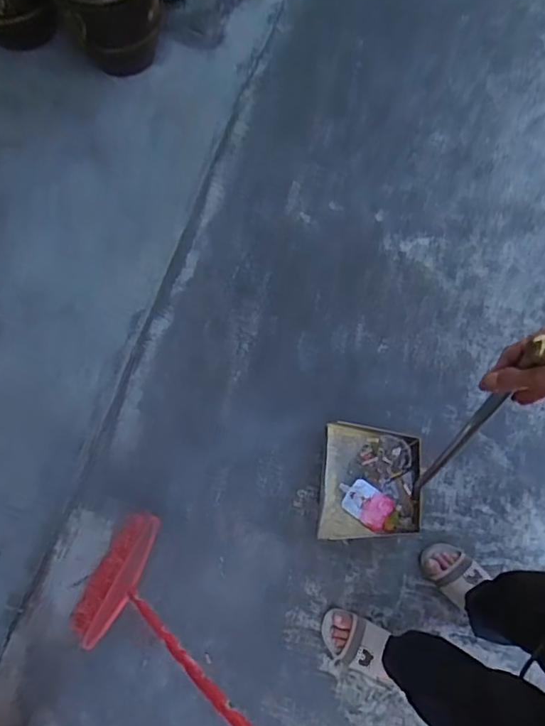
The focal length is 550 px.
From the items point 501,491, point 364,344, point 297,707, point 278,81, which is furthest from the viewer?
point 278,81

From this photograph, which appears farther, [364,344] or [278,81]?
[278,81]

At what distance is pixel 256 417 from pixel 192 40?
3.710ft

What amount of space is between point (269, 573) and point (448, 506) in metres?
0.451

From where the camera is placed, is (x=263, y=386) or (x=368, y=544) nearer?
(x=368, y=544)

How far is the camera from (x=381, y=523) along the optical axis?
121.0 centimetres

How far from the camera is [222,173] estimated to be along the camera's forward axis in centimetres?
158.4

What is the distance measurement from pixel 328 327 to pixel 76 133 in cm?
88.4

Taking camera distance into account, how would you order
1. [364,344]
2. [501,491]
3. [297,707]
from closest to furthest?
[297,707], [501,491], [364,344]

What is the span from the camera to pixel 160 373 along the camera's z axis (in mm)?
1384

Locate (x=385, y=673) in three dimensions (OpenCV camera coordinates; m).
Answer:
(0.243, 0.668, 1.121)

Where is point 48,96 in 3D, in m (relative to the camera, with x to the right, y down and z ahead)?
(-0.613, -0.728, 1.581)

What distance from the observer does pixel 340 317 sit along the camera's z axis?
1460 millimetres

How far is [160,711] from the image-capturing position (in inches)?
44.54

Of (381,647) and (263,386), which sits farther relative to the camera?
(263,386)

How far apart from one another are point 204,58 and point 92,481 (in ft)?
4.070

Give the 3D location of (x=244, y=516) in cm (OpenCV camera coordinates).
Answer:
(-6.6, 36.2, 126.5)

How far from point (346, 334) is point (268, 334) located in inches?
8.02

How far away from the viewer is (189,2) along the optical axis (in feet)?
5.613

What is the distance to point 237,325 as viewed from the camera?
1.444 meters

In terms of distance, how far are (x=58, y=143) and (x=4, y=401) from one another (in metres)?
0.734

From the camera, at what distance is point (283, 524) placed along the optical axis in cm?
125.9

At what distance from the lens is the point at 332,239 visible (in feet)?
4.963
